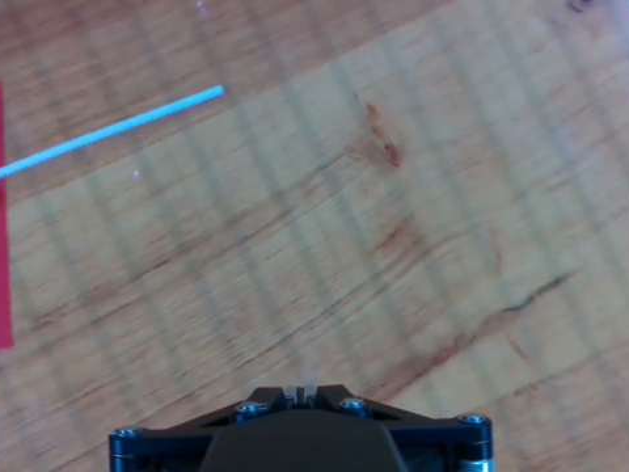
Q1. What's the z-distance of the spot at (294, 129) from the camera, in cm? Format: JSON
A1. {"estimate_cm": 43.8}

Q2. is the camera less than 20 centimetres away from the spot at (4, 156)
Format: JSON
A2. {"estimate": false}

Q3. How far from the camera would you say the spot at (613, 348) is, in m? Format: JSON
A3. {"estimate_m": 0.431}

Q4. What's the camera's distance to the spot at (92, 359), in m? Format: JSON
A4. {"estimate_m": 0.430}

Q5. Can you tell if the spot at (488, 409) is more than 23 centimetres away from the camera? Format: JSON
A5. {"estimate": true}

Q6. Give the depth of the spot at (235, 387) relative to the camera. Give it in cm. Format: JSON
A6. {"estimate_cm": 42.9}

